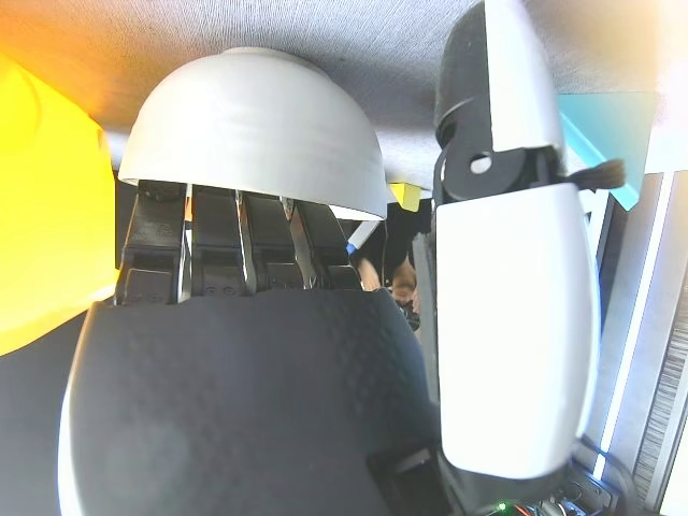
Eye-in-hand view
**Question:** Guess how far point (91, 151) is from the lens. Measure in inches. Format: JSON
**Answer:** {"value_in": 9.4}

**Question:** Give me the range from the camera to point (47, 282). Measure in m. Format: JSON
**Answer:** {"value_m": 0.177}

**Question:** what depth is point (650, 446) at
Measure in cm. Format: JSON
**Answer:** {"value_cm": 36.7}

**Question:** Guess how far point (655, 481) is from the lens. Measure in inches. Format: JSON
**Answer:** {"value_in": 14.2}

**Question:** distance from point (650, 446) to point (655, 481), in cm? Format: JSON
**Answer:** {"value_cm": 3.8}

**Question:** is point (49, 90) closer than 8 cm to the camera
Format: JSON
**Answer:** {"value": false}

